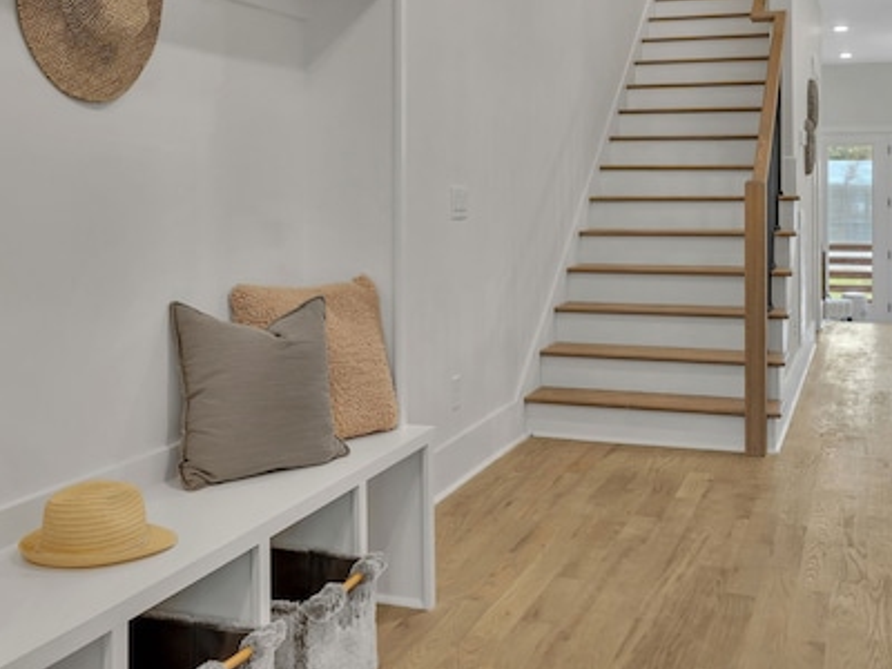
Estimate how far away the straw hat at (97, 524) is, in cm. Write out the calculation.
Edges: (22, 559), (175, 534)
Real span: about 26.2 cm
Apparent span = sqrt((175 - 22)^2 + (559 - 534)^2) = 155 px
Focal length: about 1080 px
Depth = focal length * real span / apparent span = 1080 * 26.2 / 155 = 182.6 cm
